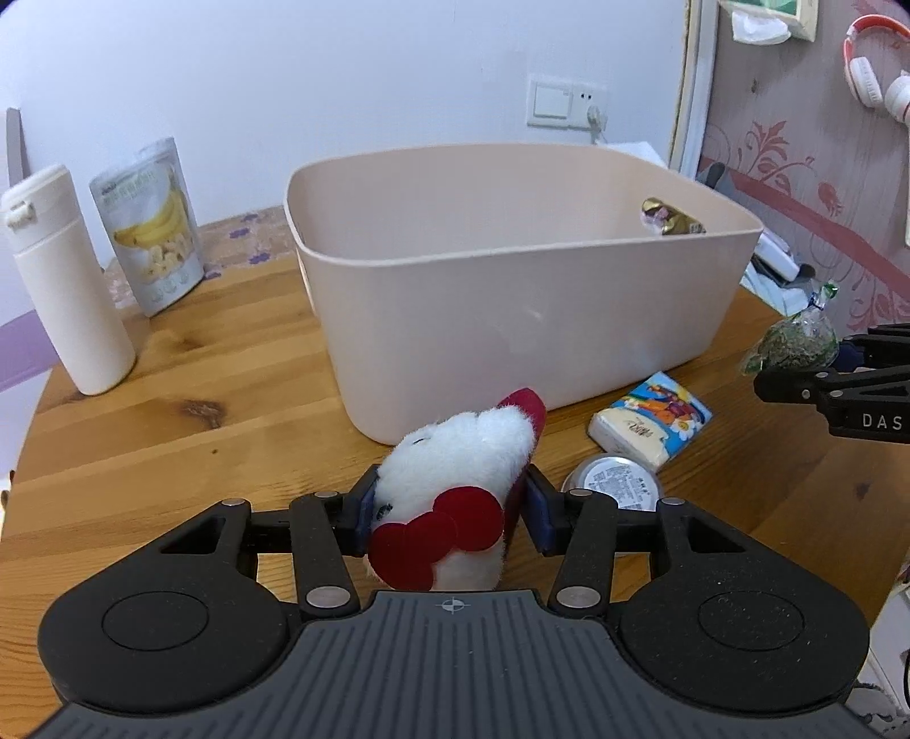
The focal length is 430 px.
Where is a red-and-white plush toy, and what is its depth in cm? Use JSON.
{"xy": [450, 488], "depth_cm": 11.3}
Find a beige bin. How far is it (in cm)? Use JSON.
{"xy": [466, 275], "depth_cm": 15.0}
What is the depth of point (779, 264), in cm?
50.2
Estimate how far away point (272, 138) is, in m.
0.478
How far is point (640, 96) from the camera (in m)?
0.641
